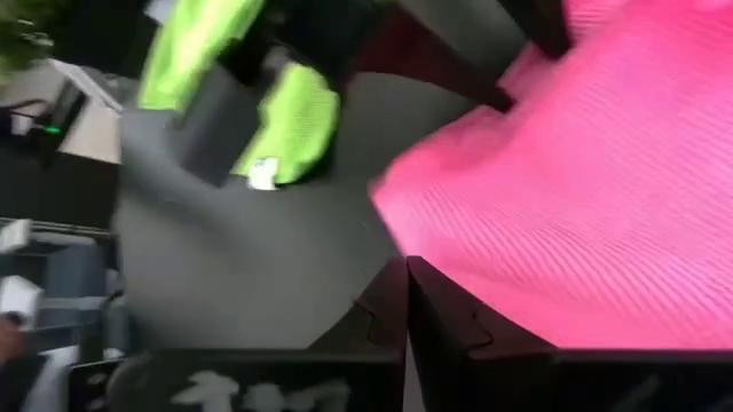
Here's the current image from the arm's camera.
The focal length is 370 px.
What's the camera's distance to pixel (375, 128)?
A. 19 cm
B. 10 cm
A
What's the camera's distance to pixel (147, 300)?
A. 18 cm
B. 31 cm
B
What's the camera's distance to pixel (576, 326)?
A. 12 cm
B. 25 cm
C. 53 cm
A
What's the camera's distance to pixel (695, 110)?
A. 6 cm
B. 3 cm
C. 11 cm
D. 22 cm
C
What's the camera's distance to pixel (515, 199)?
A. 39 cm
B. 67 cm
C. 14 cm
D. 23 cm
C
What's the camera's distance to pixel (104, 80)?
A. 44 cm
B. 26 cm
A
